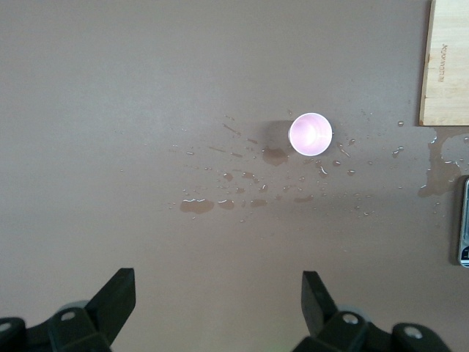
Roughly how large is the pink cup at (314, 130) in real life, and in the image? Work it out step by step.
Physical size ≈ 8.2 cm
Edge pixels: (295, 149), (326, 119)
Size in the image = sqrt((326 - 295)^2 + (149 - 119)^2) = 43 px
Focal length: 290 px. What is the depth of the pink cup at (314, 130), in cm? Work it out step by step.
Distance from the camera = focal length * physical size / size in the image = 290 * 8.2 / 43 = 55.3 cm
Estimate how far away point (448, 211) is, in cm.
61.7
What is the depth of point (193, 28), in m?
0.566
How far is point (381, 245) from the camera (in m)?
0.633
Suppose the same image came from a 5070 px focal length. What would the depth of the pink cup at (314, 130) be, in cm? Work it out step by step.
Distance from the camera = focal length * physical size / size in the image = 5070 * 8.2 / 43 = 966.8 cm
